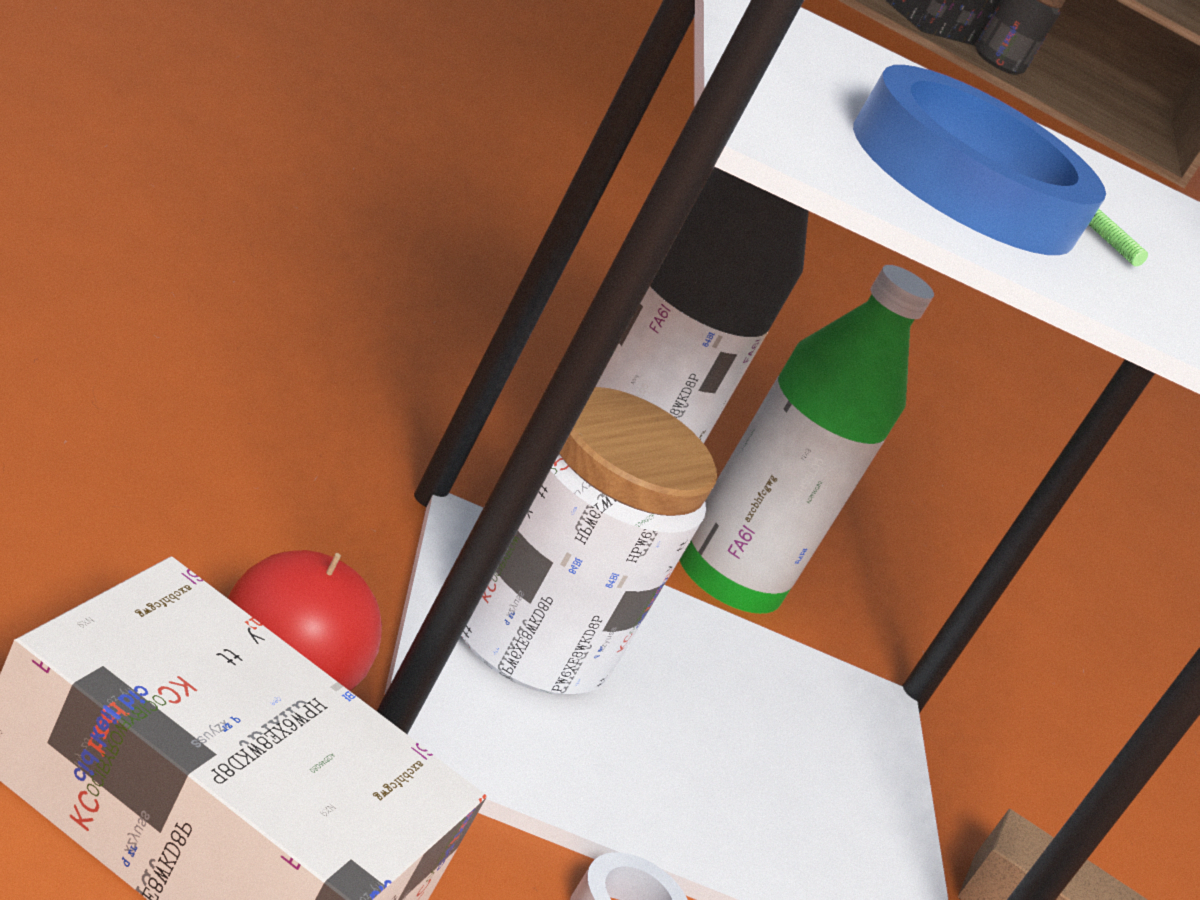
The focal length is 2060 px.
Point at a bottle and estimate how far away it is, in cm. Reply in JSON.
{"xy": [807, 449], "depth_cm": 107.4}
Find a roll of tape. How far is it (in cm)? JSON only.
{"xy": [971, 174], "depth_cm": 77.4}
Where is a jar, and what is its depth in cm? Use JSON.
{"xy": [594, 547], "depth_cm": 91.4}
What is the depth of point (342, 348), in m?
1.162
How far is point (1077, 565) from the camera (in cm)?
137.0
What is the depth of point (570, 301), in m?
1.350
